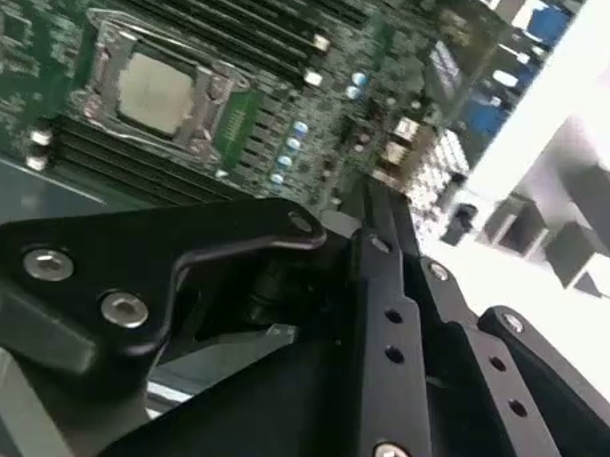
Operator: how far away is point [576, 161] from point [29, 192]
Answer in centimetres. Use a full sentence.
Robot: The distance separating point [29, 192] and point [576, 161] is roughly 37.6 cm.
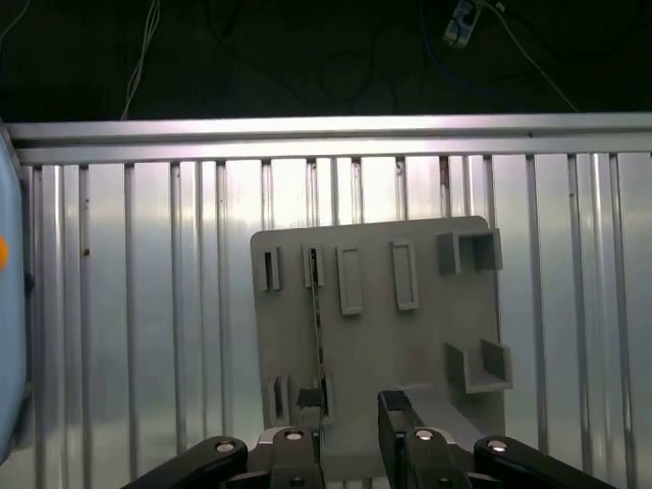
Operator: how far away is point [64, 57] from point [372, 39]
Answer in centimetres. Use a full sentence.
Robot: The distance separating point [372, 39] and point [64, 57] is roughly 89.7 cm.
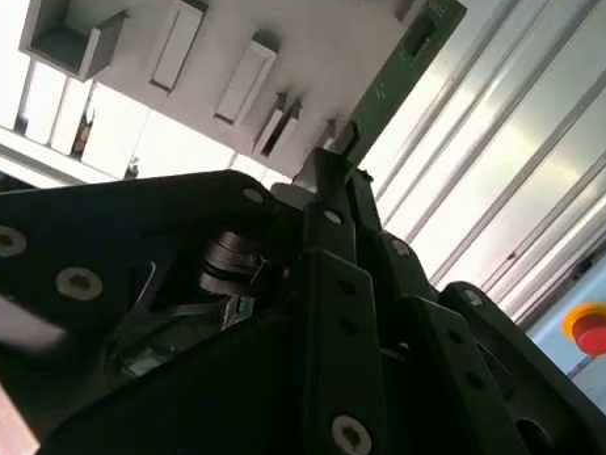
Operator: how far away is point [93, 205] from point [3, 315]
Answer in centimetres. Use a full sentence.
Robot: The distance separating point [3, 315] and point [93, 205] is roughly 2.7 cm.
